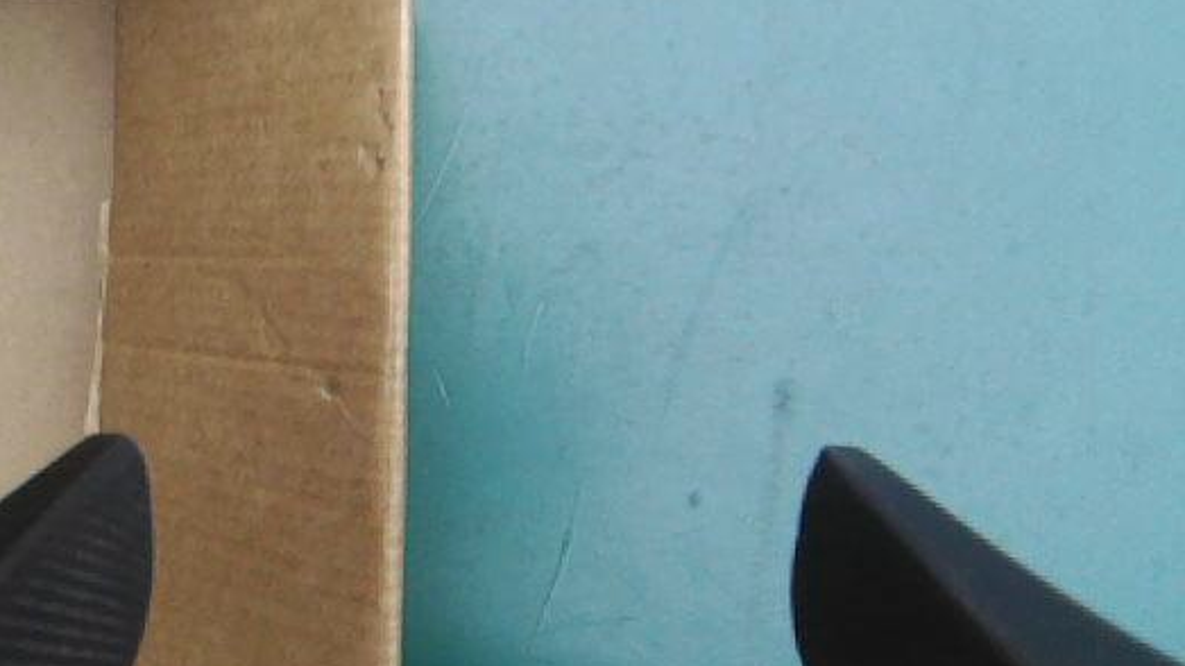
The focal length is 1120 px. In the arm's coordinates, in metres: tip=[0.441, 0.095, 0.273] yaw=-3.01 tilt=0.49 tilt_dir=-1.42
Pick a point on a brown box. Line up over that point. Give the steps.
Brown box: pixel (73, 84)
Going straight down, the gripper lands at: (466, 428)
Gap right in the image ≈ -0.109 m
Gap up in the image ≈ 0.091 m
Image right, in the arm's axes = (cos(yaw), sin(yaw)) = (cos(-3.01), sin(-3.01)) = (-0.991, -0.131)
Image up, in the arm's axes = (-sin(yaw), cos(yaw)) = (0.131, -0.991)
Move = gap right * image right + gap up * image up = -0.109 * (-0.991, -0.131) + 0.091 * (0.131, -0.991) = (0.120, -0.076) m
New position = tip + move = (0.441, 0.095) + (0.120, -0.076) = (0.561, 0.019) m
Distance to move = sqrt(0.120^2 + (-0.076)^2) = 0.142 m
Already lined up (within 0.02 m)? 0.142 >= 0.02, so no
